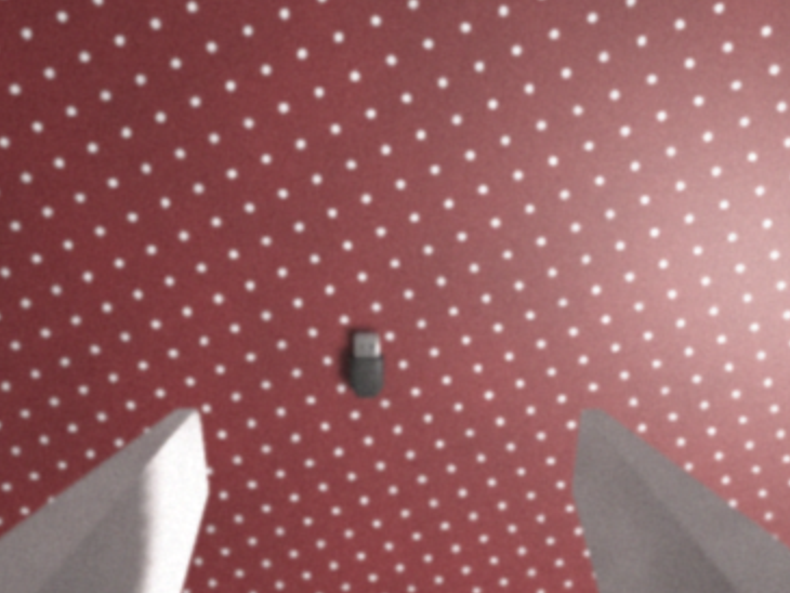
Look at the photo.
Is the USB stick at (366, 366) at a distance of less than 200 mm from the tips of the gripper fingers? -> No
Is pixel (16, 143) at a distance of less than 100 mm from the tips of the gripper fingers? -> No
Is pixel (780, 492) at a distance of less than 770 mm from the tips of the gripper fingers? -> Yes
Is pixel (130, 83) at a distance of less than 200 mm from the tips of the gripper fingers? -> No
